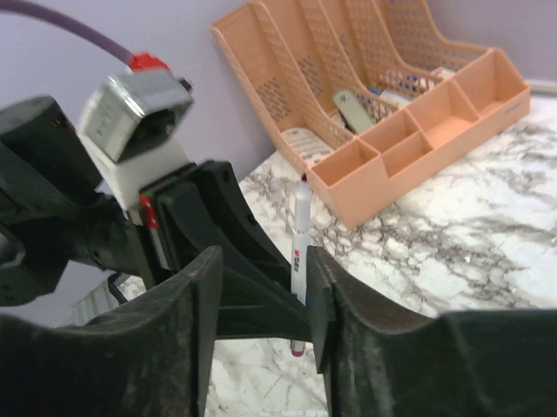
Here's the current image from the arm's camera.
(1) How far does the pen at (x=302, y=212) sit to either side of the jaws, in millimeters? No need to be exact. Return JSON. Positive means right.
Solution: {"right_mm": 19}
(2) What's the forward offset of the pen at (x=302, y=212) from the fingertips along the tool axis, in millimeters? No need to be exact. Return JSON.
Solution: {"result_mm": 35}
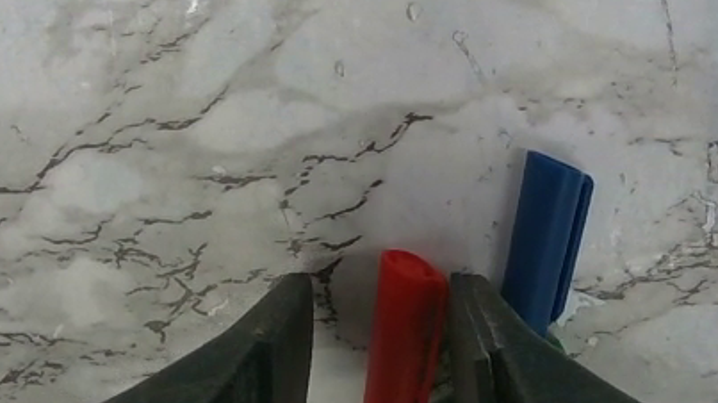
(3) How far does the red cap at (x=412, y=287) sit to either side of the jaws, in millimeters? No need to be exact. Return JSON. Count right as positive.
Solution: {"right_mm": 7}
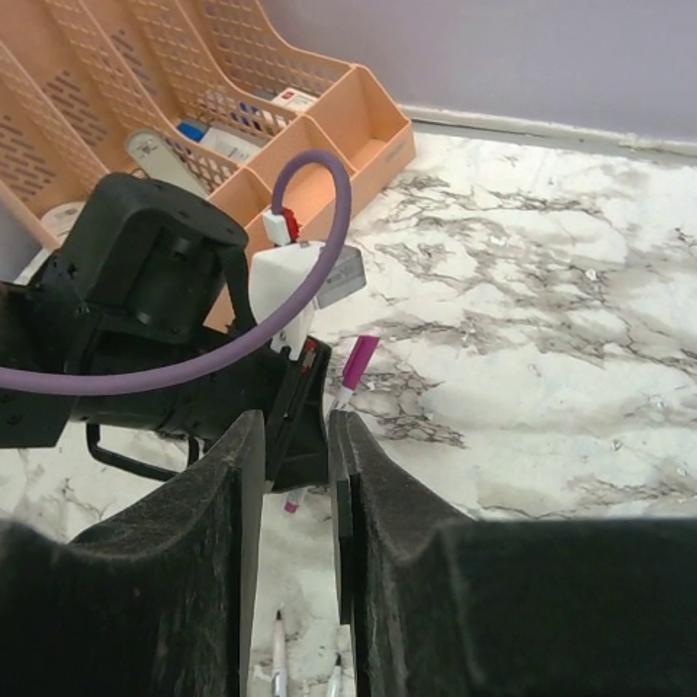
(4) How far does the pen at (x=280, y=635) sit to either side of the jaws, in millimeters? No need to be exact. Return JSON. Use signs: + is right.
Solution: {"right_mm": -22}
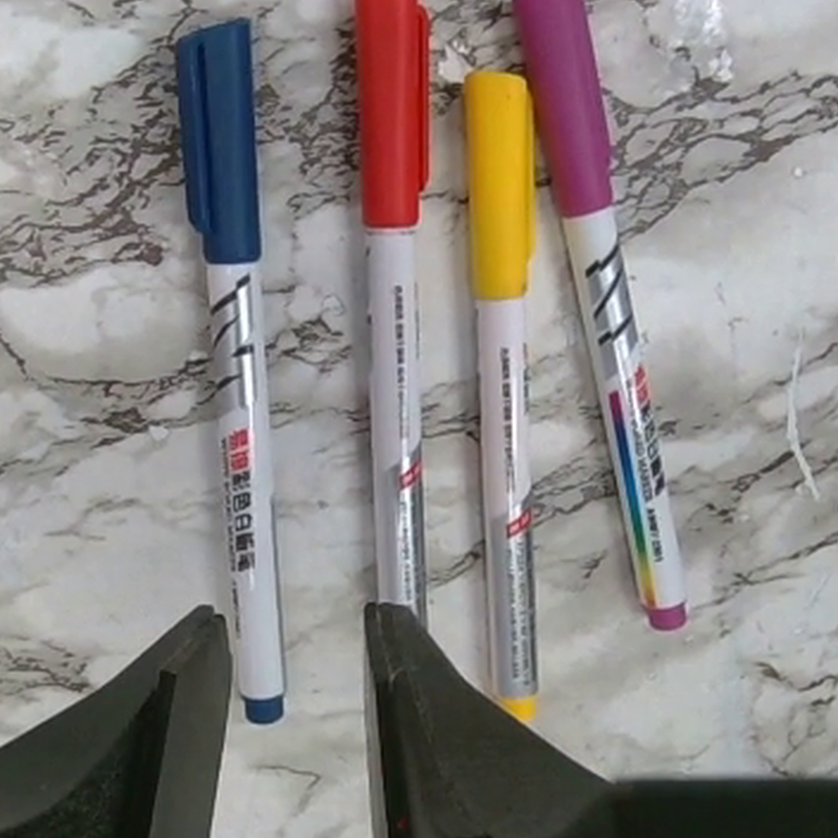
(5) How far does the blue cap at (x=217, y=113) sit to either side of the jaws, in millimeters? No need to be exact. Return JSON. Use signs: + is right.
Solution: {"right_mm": -13}
